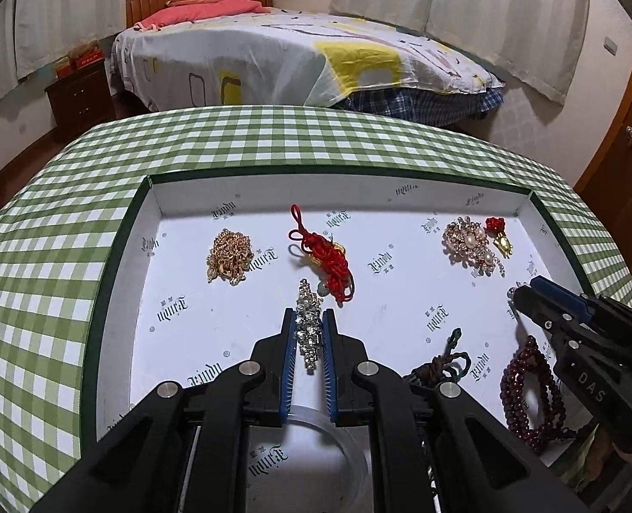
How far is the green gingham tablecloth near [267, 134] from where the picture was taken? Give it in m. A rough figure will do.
0.27 meters or so.
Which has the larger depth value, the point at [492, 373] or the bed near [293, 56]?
The bed near [293, 56] is further away.
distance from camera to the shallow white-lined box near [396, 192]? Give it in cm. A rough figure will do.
Around 18 centimeters.
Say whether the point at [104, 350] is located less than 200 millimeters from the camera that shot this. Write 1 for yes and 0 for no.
1
